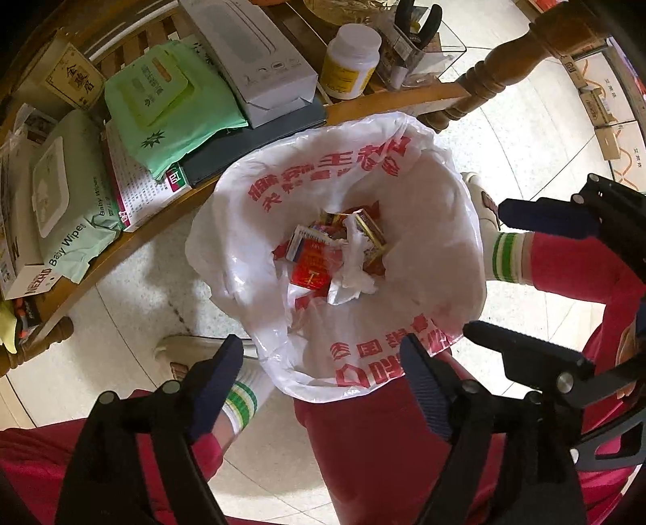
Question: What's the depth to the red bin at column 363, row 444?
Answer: around 9.2 in

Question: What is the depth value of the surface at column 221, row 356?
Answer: around 3.7 in

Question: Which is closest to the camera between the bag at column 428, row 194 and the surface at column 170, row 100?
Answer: the surface at column 170, row 100

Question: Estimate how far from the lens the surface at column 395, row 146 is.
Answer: around 8.6 in

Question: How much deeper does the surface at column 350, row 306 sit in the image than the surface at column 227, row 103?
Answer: around 6.7 in

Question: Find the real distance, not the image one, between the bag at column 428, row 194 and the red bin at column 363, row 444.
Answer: around 11.3 in

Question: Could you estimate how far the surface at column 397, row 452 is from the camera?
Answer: around 8.0 in

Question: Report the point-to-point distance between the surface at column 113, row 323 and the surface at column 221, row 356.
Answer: around 18.6 in

